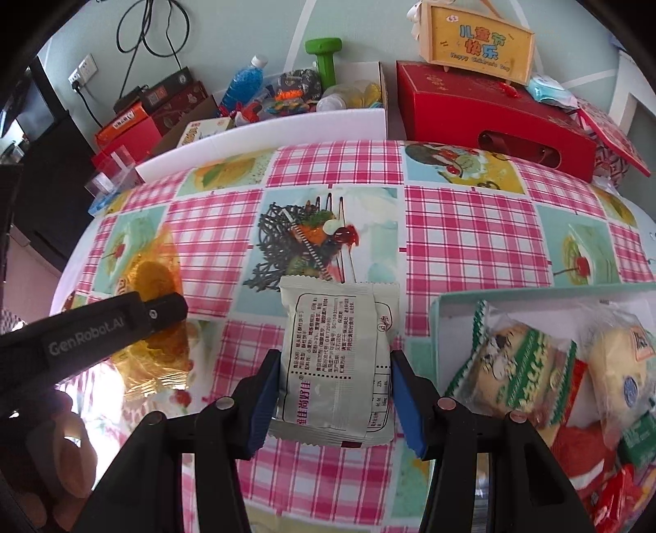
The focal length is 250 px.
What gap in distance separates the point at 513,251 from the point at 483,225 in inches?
1.26

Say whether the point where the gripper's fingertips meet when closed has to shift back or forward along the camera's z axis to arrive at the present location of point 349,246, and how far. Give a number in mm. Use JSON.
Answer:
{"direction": "forward", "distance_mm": 51}

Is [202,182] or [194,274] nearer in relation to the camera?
[194,274]

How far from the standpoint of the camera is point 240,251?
0.195 m

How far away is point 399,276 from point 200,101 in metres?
0.630

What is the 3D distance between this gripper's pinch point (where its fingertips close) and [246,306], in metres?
0.081

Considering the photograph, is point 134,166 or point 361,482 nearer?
point 361,482

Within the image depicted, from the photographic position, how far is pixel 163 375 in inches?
4.82

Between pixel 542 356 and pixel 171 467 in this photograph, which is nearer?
pixel 171 467

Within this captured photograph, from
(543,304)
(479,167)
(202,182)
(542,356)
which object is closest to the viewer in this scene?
(542,356)

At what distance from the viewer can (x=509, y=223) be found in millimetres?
163

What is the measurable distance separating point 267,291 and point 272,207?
7.7 centimetres

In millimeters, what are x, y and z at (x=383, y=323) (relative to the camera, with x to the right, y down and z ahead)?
(23, 15, 111)

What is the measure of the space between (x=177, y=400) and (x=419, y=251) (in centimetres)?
20.7

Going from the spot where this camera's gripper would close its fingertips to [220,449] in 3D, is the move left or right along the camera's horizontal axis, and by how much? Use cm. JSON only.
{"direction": "left", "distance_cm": 3.1}

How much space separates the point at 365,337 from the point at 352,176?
0.499ft

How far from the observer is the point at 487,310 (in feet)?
0.399

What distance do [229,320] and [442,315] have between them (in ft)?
0.472

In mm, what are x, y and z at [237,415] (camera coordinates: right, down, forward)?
(-31, 41, 70)

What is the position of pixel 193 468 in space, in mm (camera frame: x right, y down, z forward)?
(-97, 125, 122)

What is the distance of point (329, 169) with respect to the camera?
209 mm

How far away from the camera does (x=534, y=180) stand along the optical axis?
6.78 inches

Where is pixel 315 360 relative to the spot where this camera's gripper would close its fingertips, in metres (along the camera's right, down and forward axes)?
(-0.008, -0.007, -0.026)

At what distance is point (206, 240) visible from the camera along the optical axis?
0.675 feet

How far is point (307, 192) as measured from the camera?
8.02 inches

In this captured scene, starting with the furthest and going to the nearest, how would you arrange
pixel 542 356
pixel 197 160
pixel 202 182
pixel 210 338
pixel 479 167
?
pixel 197 160
pixel 202 182
pixel 479 167
pixel 210 338
pixel 542 356

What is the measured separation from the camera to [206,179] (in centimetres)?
23.6
